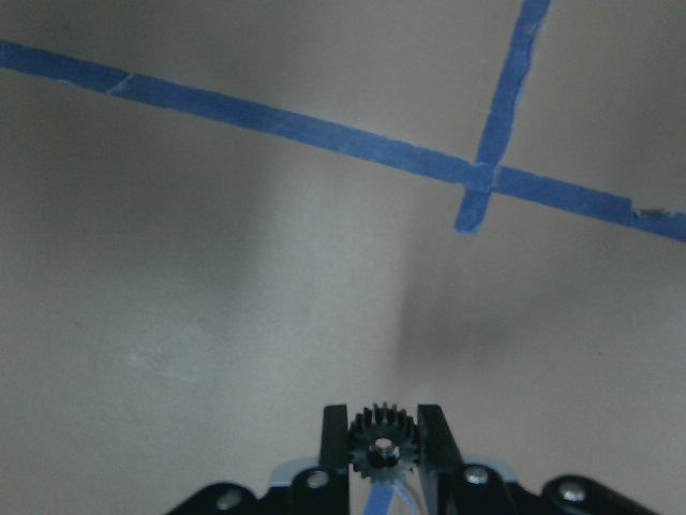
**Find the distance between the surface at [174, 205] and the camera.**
19.5 cm

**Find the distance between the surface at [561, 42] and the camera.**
17.4 cm

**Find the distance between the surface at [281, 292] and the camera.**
19.9 cm

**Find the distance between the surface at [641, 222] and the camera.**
18.4 cm

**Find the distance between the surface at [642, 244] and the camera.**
18.5 cm

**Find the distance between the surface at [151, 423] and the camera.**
21.4 cm

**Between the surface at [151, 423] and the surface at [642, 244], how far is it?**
21.0 cm

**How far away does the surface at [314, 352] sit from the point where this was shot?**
20.2 cm

